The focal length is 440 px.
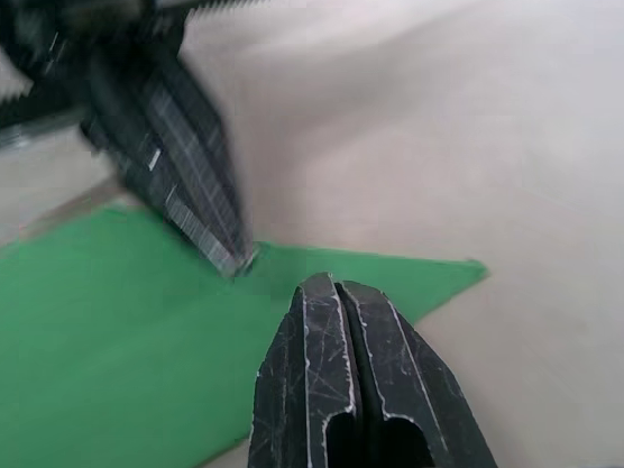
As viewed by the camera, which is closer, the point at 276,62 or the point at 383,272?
the point at 383,272

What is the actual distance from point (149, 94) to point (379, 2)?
0.13 m

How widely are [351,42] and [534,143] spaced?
0.287 ft

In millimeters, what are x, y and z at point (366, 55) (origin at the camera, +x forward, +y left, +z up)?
(175, -22, 71)

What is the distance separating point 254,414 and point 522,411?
5.8 centimetres

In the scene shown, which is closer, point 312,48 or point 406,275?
point 406,275

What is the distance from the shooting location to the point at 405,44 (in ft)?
0.58

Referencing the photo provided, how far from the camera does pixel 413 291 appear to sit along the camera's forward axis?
108mm

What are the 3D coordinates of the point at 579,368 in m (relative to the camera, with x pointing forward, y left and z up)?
(0.093, -0.057, -0.029)

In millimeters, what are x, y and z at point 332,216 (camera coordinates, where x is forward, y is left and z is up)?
(127, -6, 5)

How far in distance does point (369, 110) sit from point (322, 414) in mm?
120

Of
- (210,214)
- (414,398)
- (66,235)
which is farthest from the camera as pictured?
(66,235)

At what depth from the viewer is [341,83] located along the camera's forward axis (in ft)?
0.55

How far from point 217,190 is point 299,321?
4.4 centimetres

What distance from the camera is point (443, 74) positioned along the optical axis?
0.16 meters

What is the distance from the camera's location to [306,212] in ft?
0.42

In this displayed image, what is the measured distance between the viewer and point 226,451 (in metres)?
0.09

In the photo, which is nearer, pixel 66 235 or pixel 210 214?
pixel 210 214

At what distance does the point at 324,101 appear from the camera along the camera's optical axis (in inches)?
6.34

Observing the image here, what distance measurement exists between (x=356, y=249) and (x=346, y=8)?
0.438 ft

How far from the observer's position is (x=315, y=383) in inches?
2.41

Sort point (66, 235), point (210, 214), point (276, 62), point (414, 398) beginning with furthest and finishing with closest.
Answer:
1. point (276, 62)
2. point (66, 235)
3. point (210, 214)
4. point (414, 398)

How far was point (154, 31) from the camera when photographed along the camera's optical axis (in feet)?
0.39
